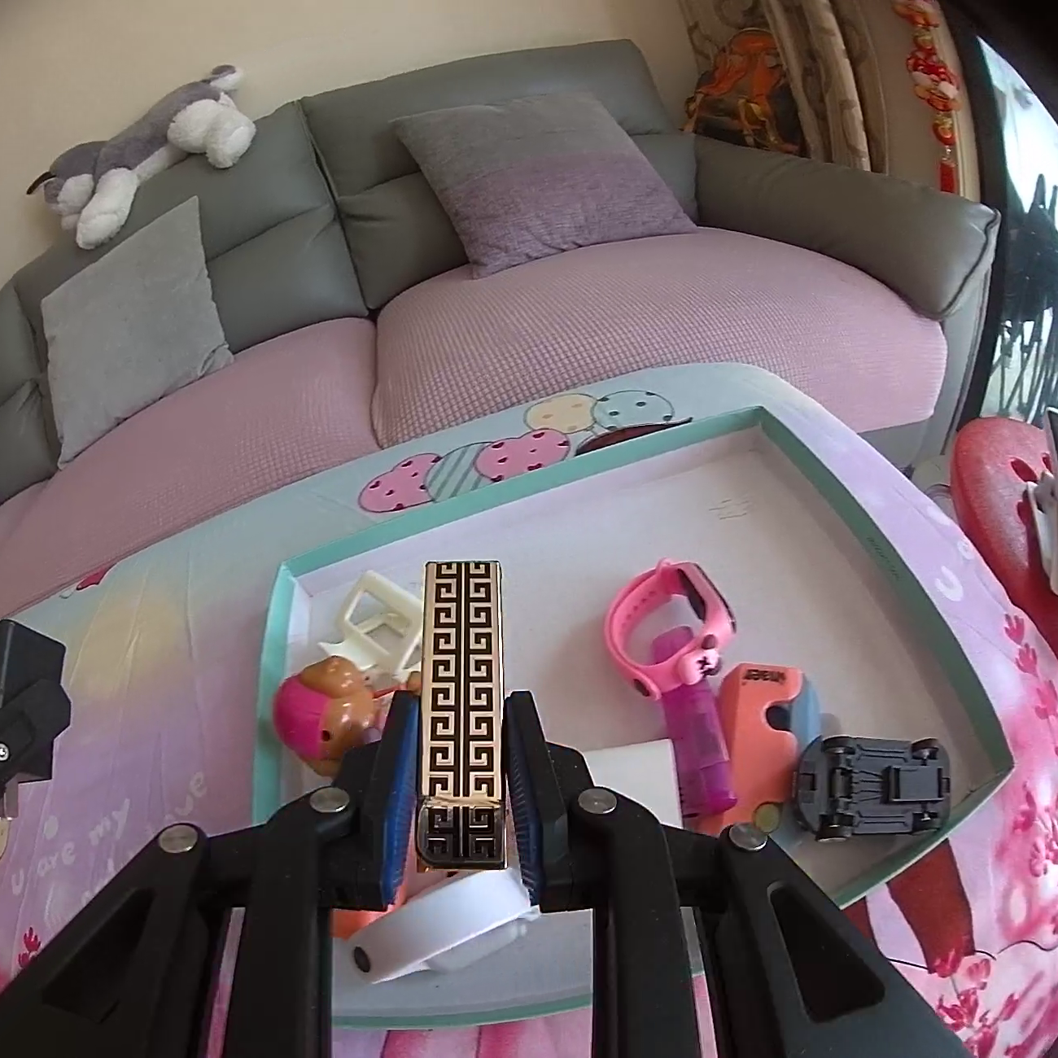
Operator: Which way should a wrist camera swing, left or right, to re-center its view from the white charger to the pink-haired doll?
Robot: left
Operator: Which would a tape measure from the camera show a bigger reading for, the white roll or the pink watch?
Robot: the pink watch
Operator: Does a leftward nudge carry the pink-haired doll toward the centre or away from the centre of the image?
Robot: away from the centre
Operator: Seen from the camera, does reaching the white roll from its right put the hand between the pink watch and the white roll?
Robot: yes
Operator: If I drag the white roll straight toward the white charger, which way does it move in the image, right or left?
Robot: right
